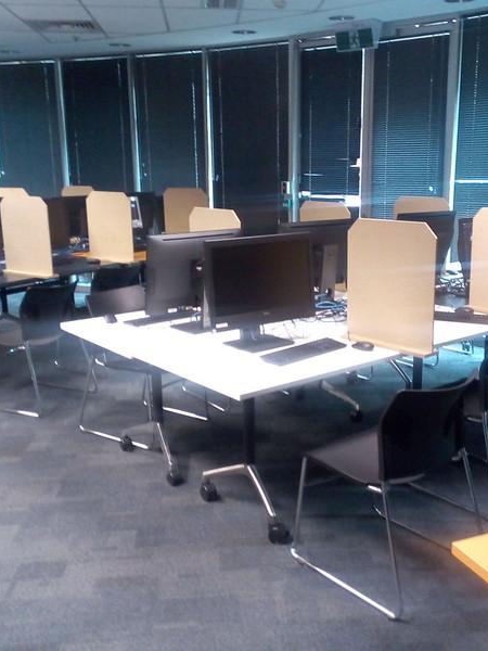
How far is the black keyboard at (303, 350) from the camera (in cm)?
287.5
